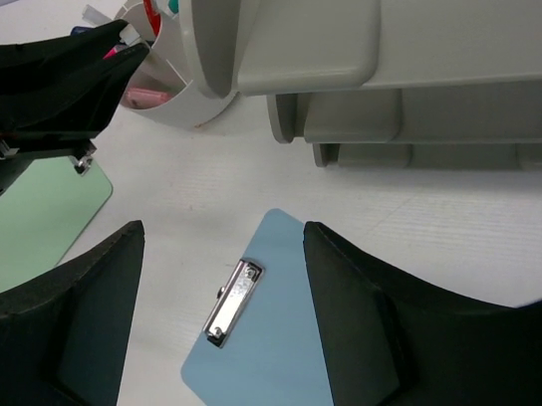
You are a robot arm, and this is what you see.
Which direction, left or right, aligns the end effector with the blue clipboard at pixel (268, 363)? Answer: Right
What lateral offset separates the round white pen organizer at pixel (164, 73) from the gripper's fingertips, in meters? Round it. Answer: 0.06 m left
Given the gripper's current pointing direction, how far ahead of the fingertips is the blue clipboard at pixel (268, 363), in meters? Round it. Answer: 0.03 m
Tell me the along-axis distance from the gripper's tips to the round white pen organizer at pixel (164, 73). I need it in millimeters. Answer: 263 mm
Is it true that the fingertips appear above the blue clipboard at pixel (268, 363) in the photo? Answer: Yes
